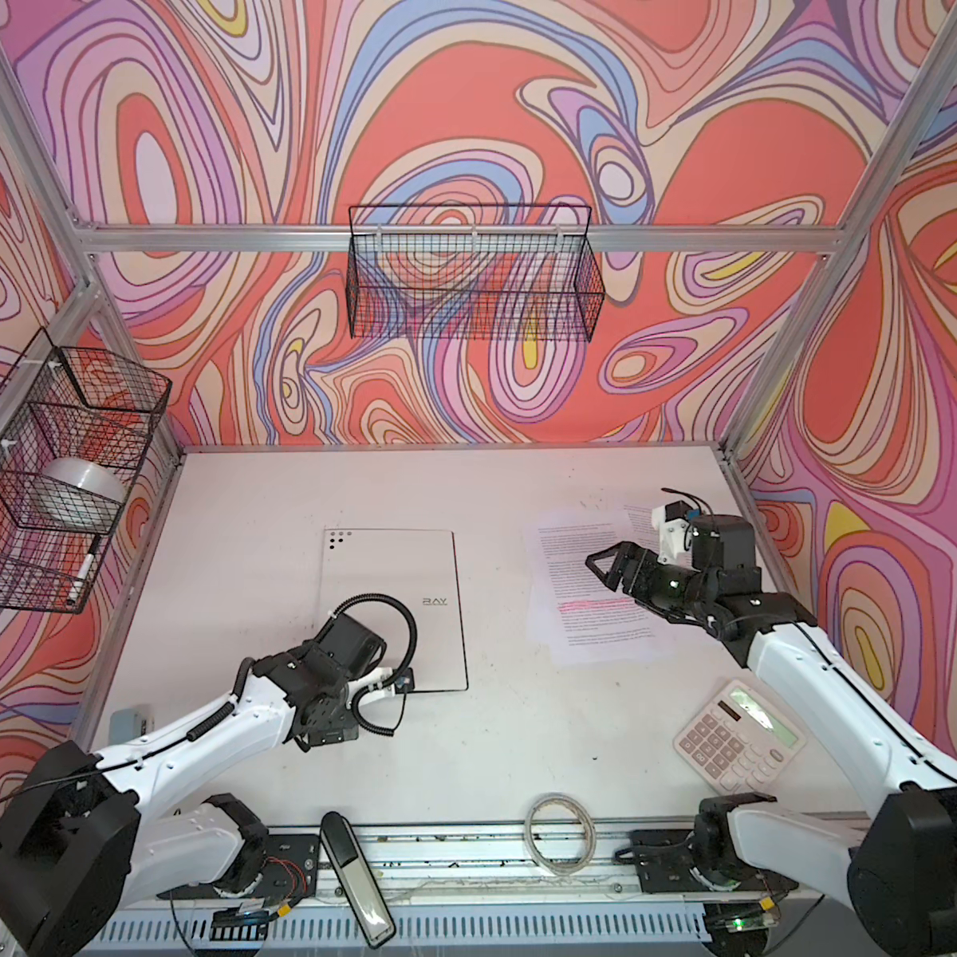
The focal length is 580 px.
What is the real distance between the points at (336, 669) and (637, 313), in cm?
81.4
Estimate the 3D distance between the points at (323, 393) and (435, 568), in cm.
42.9
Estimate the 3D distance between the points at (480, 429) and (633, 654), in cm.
55.4
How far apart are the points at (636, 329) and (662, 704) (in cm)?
66.0
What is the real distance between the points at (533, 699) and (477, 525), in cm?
34.1
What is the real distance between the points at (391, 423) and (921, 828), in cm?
101.1
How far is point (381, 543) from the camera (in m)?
1.070
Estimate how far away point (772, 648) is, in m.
0.555
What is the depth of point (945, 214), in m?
0.771
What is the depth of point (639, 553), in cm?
74.7
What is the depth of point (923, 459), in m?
0.791
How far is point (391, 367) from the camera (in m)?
1.139
